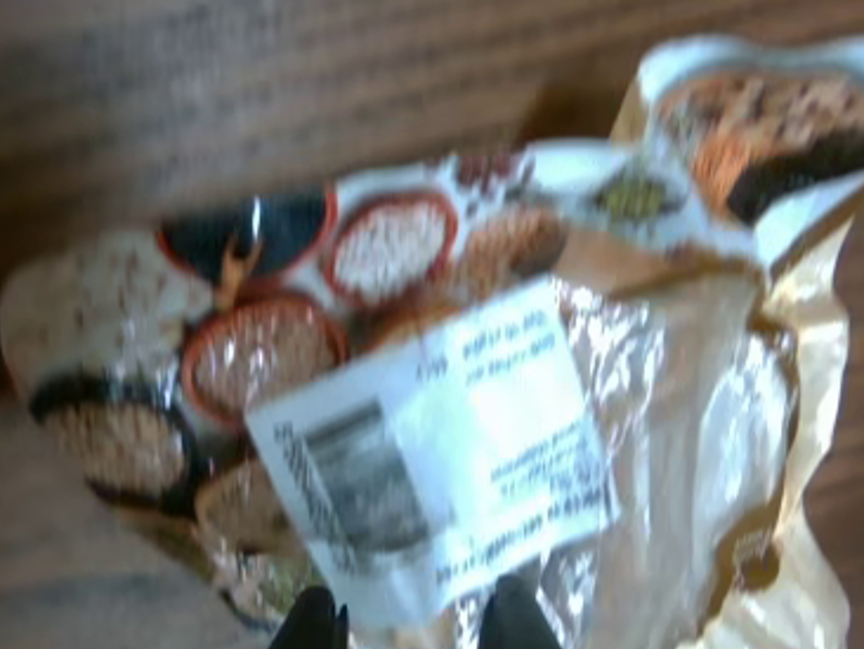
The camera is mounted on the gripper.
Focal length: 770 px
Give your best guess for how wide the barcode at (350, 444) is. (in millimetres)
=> Around 11 millimetres.
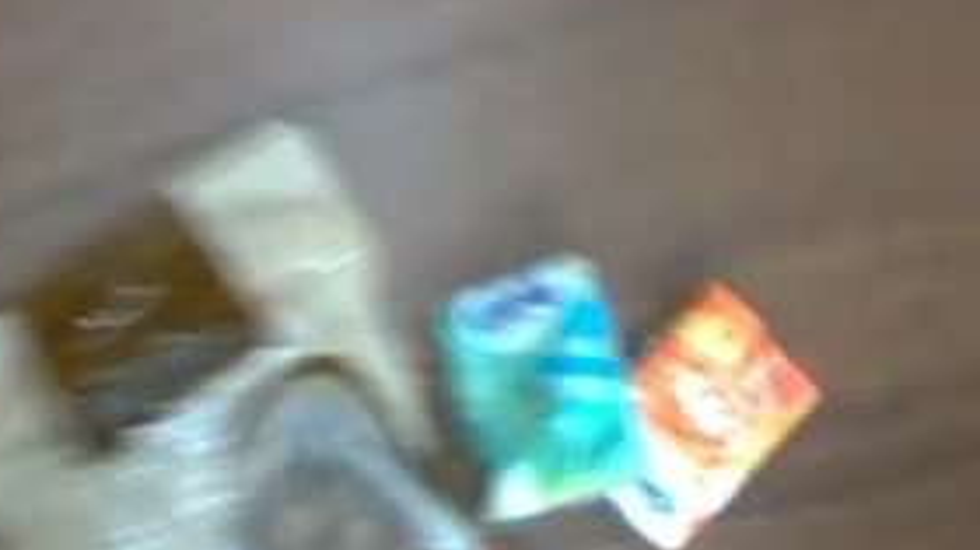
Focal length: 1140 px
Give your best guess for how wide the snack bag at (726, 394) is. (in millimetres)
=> Around 52 millimetres.
